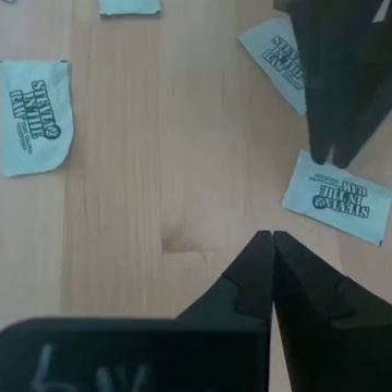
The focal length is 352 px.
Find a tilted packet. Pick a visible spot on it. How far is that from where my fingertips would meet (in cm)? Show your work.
Where the fingertips would meet: at (270, 257), depth ≈ 10.9 cm
Tilted packet: at (339, 196), depth ≈ 19.8 cm
Ahead = object depth − fingertip depth = 19.8 − 10.9 = 8.9 cm
Right of the fingertips ≈ 4.8 cm
Down from the fingertips ≈ -1.9 cm
Distance = √(ahead² + right² + down²) = √(8.9² + 4.8² + (-1.9)²) = 10.3 cm
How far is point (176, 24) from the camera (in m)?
0.205
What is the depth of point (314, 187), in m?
0.196
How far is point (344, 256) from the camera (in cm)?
19.0
